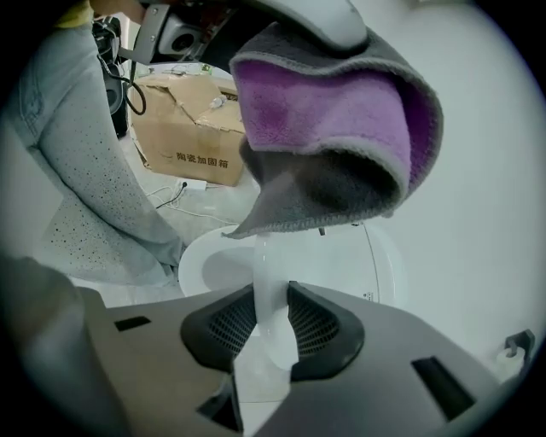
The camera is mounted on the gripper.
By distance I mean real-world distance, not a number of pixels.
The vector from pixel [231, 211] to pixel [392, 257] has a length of 89.8 cm.
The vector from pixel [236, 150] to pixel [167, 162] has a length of 51.0 cm.
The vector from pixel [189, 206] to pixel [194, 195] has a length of 9.7 cm.
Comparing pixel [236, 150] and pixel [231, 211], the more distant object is pixel [231, 211].
